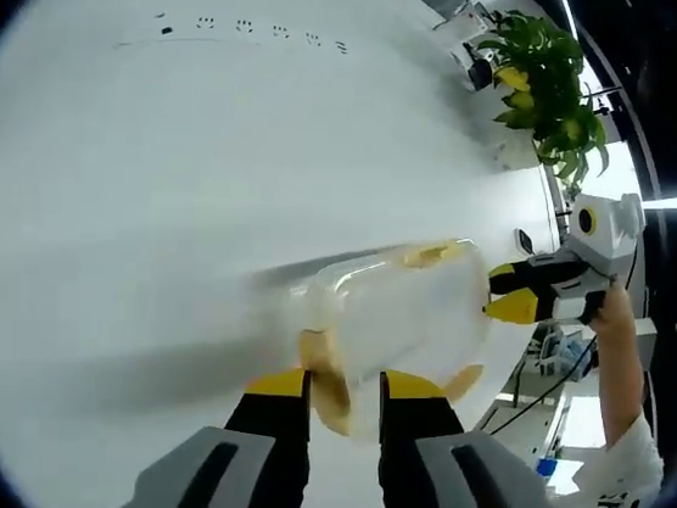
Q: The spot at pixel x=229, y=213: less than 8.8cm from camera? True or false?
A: False.
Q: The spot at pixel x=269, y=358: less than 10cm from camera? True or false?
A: False.
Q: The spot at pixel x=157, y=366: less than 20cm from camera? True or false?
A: True.
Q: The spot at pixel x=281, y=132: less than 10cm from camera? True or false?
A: False.
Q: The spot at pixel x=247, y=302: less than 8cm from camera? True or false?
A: False.
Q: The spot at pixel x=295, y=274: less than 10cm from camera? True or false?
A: False.
